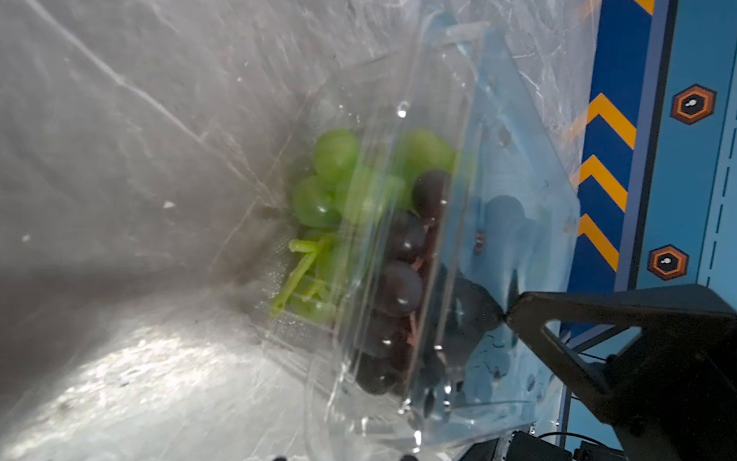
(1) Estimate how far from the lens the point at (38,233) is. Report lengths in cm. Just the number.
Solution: 9.3
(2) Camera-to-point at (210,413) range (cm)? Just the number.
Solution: 13.4
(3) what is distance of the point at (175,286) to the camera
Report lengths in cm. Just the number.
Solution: 12.1
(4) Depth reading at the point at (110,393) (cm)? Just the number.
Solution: 10.8
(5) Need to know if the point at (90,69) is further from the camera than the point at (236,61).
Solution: no
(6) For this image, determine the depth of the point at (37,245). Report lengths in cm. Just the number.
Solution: 9.3
